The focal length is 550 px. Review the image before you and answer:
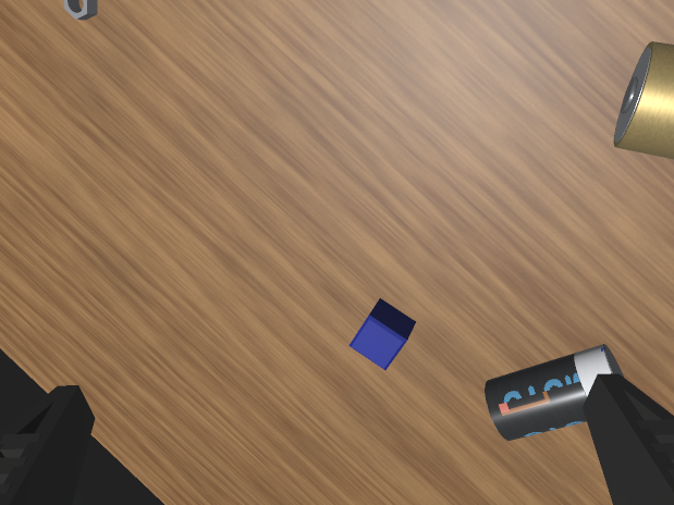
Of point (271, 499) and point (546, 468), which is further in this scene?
point (271, 499)

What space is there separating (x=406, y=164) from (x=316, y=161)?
0.131ft

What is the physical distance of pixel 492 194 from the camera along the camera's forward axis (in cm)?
21.8

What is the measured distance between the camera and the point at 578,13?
0.19 meters

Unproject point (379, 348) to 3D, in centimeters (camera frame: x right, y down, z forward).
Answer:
(1.8, 4.2, 23.9)

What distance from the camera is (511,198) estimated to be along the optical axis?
8.52 inches

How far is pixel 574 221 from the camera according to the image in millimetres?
211

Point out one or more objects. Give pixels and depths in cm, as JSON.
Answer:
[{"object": "nut", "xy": [75, 7], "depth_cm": 25.1}, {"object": "block", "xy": [382, 334], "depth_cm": 23.6}, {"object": "battery", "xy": [547, 393], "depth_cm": 21.5}]

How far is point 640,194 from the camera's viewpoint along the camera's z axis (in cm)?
20.0

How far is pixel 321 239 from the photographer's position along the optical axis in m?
0.25

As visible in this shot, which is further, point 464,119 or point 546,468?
point 546,468

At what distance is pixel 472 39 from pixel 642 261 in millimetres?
105

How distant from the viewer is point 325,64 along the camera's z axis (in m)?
0.22

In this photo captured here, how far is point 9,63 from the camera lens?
0.28m

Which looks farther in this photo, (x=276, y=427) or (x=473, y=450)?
(x=276, y=427)

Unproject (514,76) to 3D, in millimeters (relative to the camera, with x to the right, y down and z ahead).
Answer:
(65, -64, 201)

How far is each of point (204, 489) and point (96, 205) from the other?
18.5 cm

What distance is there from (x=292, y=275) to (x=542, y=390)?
0.12m
